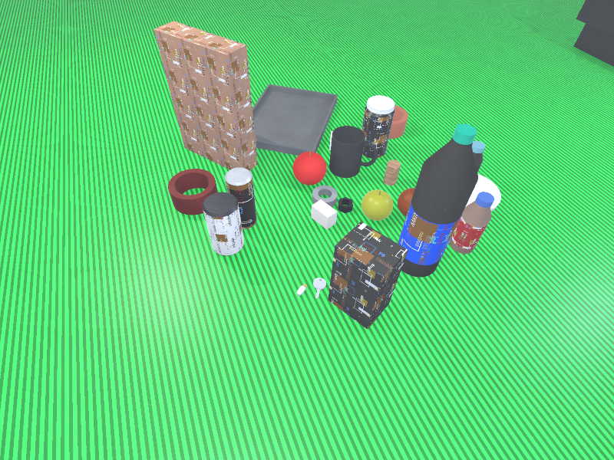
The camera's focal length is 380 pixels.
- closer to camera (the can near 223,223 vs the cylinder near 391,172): can
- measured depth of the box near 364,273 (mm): 584
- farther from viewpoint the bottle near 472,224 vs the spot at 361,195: spot at 361,195
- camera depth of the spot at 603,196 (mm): 931
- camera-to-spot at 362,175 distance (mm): 959
